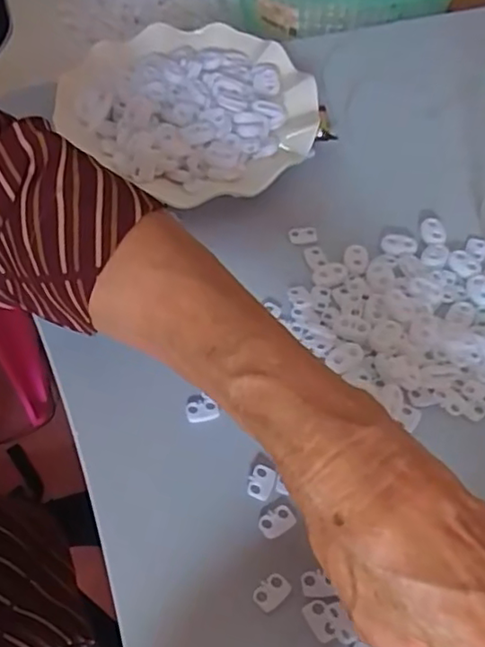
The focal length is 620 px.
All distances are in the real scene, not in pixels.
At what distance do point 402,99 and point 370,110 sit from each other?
0.028 meters

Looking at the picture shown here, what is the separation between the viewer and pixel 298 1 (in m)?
0.593

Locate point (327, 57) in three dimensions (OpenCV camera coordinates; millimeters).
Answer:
(65, -211, 553)

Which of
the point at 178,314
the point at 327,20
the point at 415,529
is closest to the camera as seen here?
the point at 415,529

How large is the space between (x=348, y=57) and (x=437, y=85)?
0.076 m

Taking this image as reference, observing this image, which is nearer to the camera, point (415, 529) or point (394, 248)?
point (415, 529)

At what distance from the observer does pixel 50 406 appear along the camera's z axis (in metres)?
1.125

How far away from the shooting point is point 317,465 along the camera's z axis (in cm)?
22.4

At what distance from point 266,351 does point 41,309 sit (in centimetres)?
13.0

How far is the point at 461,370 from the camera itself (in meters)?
0.362

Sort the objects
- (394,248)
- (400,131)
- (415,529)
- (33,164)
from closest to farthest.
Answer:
(415,529), (33,164), (394,248), (400,131)

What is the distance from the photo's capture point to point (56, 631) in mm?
361

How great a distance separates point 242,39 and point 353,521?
0.416m

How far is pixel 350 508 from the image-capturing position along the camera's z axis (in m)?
0.217

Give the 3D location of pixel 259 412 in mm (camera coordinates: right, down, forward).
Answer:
(6, 36, 237)

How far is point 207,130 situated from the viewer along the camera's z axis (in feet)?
1.438

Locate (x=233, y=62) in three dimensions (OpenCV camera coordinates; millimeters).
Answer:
(-10, -188, 493)

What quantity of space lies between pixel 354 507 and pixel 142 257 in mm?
134

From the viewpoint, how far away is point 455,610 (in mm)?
205

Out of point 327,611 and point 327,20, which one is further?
point 327,20

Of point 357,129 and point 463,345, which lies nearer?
point 463,345

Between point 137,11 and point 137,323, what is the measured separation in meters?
0.571

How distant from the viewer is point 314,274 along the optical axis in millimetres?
405
